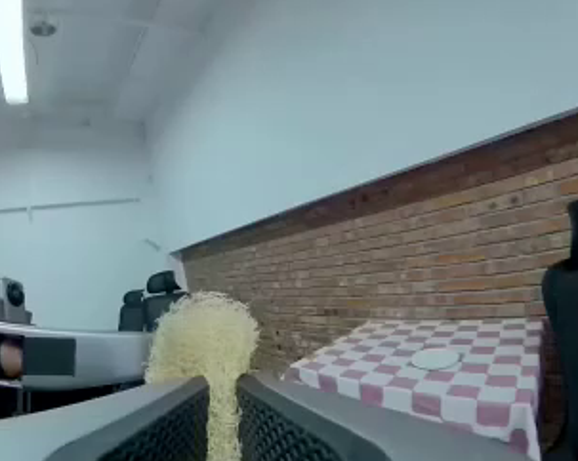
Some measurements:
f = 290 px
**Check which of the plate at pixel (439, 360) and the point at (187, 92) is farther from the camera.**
point at (187, 92)

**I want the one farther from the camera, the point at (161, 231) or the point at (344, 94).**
point at (161, 231)

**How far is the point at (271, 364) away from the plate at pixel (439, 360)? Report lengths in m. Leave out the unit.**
1.59

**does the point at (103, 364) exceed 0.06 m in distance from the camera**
yes

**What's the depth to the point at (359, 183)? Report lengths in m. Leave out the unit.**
1.35

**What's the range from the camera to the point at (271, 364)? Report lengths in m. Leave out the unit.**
2.18

